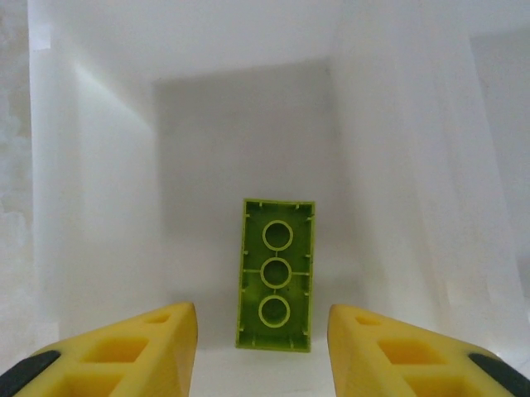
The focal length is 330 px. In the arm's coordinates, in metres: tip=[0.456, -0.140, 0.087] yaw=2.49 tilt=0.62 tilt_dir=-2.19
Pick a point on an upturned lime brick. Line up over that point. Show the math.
Upturned lime brick: pixel (276, 285)
Going straight down, the gripper lands at: (264, 298)
Gap right in the picture ≈ 0.006 m
Gap up in the picture ≈ 0.006 m
Picture right, in the arm's axes = (cos(yaw), sin(yaw)) = (cos(2.49), sin(2.49)) = (-0.795, 0.606)
Picture up, in the arm's axes = (-sin(yaw), cos(yaw)) = (-0.606, -0.795)
Move = gap right × picture right + gap up × picture up = 0.006 × (-0.795, 0.606) + 0.006 × (-0.606, -0.795) = (-0.008, -0.001) m
New position = tip + move = (0.456, -0.140) + (-0.008, -0.001) = (0.448, -0.141) m
Length of the move = √((-0.008)² + (-0.001)²) = 0.008 m
Lined up to begin with (within 0.02 m)? 0.008 < 0.02, so yes
